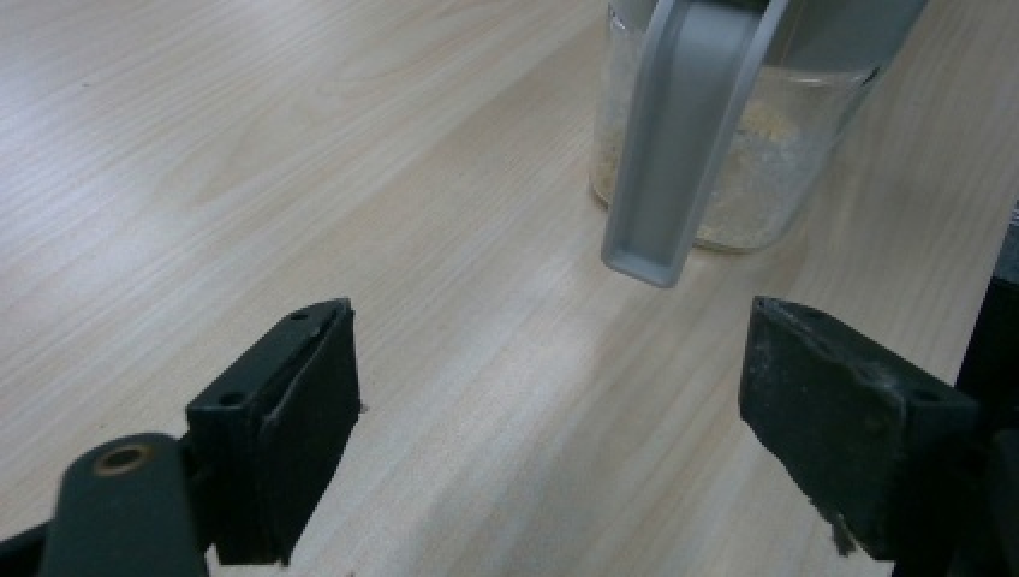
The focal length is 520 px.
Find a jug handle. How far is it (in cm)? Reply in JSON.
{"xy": [710, 34], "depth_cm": 10.3}
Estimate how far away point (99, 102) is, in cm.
24.0
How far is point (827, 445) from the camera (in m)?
0.07
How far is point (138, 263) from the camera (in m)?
0.18
